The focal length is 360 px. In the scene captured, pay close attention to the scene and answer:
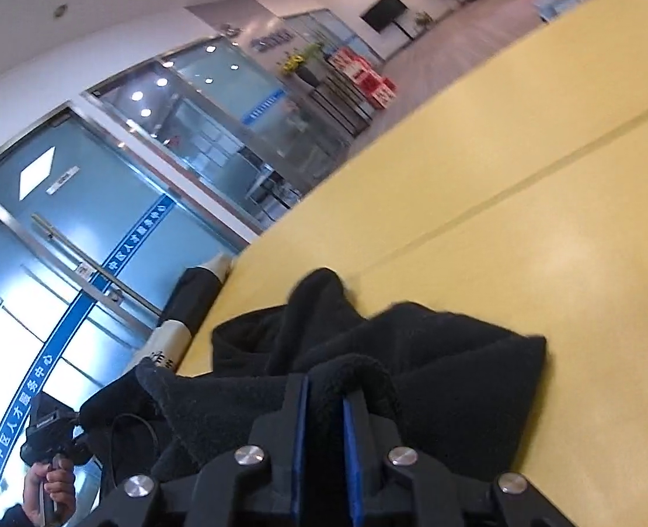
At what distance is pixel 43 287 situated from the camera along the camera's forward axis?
4.896 ft

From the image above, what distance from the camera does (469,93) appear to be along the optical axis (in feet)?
1.478

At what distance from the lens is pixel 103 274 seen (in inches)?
68.90

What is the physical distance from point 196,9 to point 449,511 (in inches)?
205.20

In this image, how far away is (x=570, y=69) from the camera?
0.934 ft

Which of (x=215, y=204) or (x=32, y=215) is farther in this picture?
(x=215, y=204)

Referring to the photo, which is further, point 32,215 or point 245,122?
point 245,122

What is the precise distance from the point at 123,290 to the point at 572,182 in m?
2.061

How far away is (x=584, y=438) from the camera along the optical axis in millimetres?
107

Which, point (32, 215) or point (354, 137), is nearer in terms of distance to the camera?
point (32, 215)

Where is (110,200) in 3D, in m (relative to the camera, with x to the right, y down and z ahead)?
(-1.365, -0.430, 1.995)

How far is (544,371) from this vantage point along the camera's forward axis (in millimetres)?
146

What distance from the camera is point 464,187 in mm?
312

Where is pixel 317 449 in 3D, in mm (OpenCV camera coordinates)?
(-2, 56, 99)

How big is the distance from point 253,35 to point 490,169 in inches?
195.17

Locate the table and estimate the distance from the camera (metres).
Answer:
[626, 244], 0.144 metres

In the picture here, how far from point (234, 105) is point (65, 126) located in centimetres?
174.2

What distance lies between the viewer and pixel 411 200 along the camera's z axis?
37.7 cm
